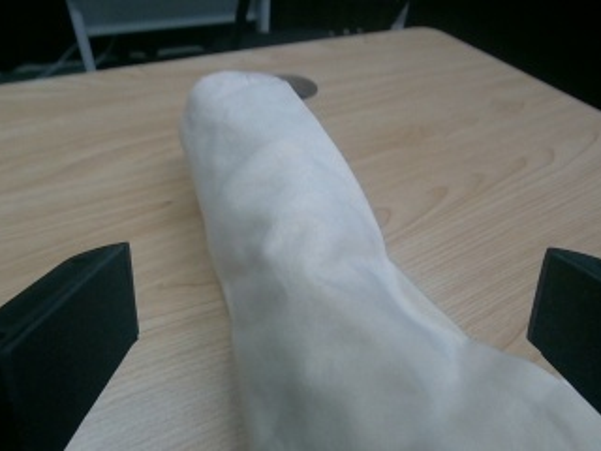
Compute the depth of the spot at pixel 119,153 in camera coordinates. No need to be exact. 26 cm.
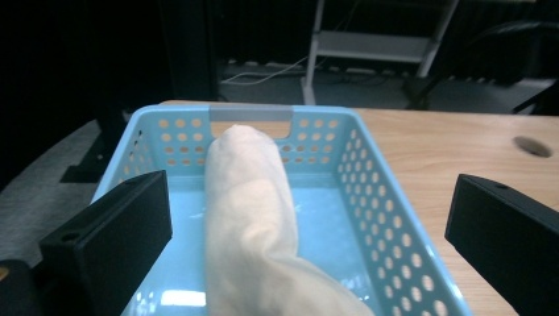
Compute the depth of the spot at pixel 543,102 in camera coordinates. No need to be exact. 106 cm.
